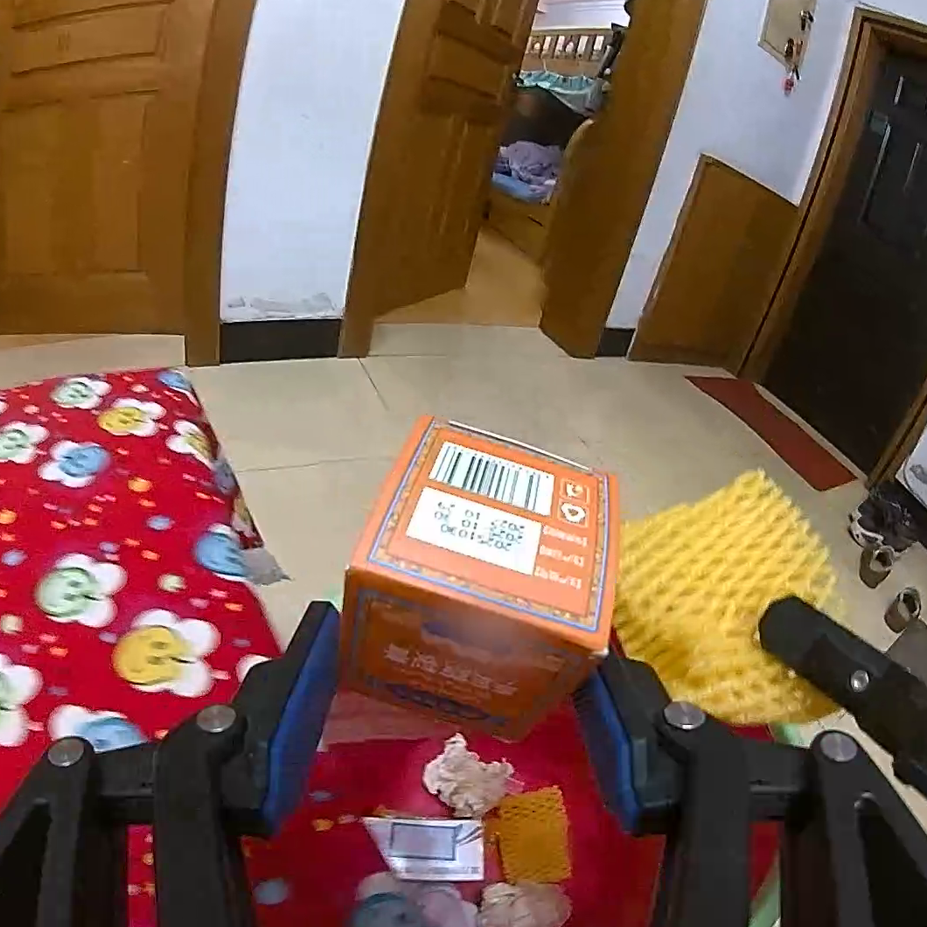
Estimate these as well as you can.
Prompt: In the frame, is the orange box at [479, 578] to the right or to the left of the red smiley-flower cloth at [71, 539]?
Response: right

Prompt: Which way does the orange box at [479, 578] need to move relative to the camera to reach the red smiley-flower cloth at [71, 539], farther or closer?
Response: farther

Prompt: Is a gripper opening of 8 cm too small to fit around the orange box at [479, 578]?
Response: nope

